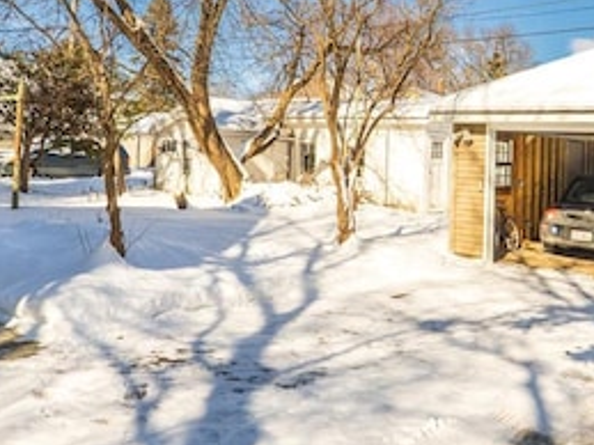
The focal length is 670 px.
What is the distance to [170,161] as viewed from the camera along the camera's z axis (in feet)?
88.3

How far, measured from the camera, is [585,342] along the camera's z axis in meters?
5.92

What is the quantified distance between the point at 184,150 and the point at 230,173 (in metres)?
6.46

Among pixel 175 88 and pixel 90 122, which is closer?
pixel 175 88

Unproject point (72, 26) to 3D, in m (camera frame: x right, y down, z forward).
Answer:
(-2.66, -2.39, 8.27)

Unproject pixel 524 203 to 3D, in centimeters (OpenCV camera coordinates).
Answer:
(441, -39, 1241)

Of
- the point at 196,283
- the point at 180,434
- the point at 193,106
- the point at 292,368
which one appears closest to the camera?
the point at 180,434

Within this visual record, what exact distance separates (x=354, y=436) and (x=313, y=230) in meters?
8.86

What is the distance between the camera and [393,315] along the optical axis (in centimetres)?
711

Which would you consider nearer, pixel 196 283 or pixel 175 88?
pixel 196 283

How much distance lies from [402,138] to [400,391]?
54.9 feet

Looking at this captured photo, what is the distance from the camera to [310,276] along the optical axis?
8917 mm

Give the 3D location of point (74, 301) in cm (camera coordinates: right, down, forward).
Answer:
(-210, 73, 686)

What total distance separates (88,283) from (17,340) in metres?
1.15

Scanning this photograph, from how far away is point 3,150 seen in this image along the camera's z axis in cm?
4078

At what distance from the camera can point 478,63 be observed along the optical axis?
30.2 m

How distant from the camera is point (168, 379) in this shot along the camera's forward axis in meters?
5.12

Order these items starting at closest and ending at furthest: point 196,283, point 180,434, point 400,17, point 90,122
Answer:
point 180,434, point 196,283, point 400,17, point 90,122

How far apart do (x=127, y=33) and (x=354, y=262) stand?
471cm

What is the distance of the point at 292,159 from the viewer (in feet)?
82.7

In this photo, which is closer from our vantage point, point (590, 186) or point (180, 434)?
point (180, 434)

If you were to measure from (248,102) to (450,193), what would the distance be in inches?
756

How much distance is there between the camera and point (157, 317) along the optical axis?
698cm
